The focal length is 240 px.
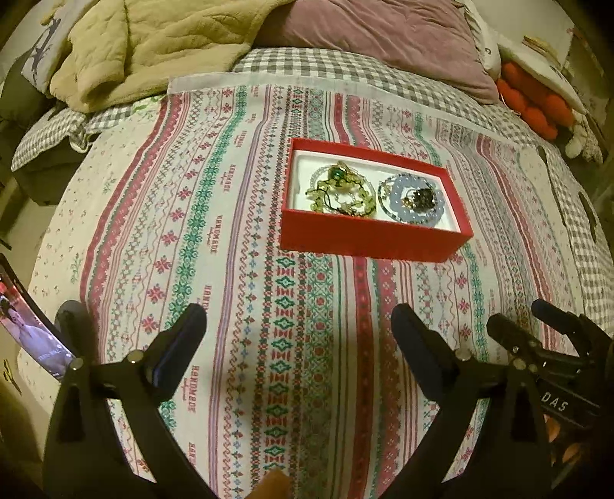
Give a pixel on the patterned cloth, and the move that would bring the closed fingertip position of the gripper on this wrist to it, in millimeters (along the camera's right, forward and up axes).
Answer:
(230, 230), offset (-63, 87, 46)

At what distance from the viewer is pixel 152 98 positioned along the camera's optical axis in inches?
13.24

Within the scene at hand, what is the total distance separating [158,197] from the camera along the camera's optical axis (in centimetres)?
24.0

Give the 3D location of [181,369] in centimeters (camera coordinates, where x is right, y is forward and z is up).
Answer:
(-4.7, 7.7, -5.1)

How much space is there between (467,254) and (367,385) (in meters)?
0.191

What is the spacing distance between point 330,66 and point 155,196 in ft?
1.268

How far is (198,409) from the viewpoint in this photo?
0.139 m

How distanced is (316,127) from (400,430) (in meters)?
0.379

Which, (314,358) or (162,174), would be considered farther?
(162,174)

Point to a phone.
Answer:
(35, 326)

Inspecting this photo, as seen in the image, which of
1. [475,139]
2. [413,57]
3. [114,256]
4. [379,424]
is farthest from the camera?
[413,57]

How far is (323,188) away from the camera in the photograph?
0.652 feet

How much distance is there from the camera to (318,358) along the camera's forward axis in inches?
6.74

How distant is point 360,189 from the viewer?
207mm

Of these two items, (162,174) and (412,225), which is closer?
(412,225)

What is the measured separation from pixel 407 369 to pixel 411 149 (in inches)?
11.72

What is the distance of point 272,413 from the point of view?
0.142 meters

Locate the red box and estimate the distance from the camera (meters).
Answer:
[373,238], 0.190 meters

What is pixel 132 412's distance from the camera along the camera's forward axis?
0.135 feet

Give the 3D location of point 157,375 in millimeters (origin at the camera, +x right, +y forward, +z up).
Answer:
(-47, 60, -45)
